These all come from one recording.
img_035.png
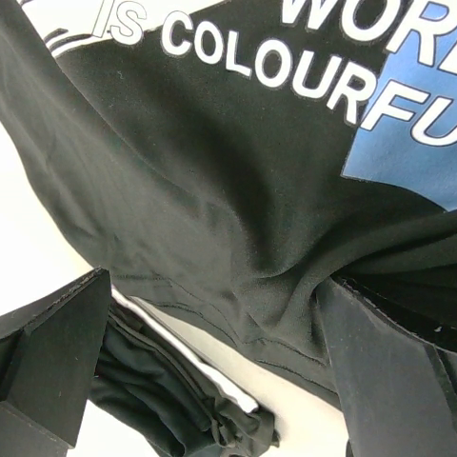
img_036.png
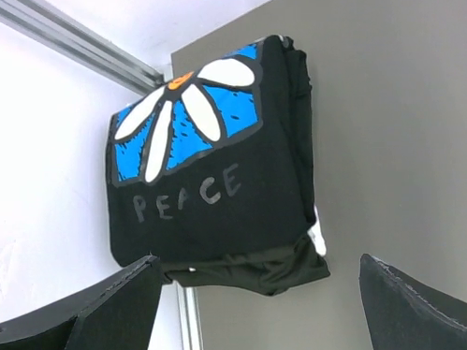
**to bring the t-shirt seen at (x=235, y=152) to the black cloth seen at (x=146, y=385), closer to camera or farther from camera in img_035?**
Farther

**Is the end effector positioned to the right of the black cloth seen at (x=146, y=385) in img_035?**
Yep

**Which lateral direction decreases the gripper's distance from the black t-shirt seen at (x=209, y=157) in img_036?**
Left

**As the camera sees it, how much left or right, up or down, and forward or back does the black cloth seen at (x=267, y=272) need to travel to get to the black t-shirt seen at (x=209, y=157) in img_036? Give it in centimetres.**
5.5 cm left; 11.0 cm up; 0.5 cm back

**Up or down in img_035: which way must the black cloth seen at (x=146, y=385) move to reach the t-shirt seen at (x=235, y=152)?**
Up

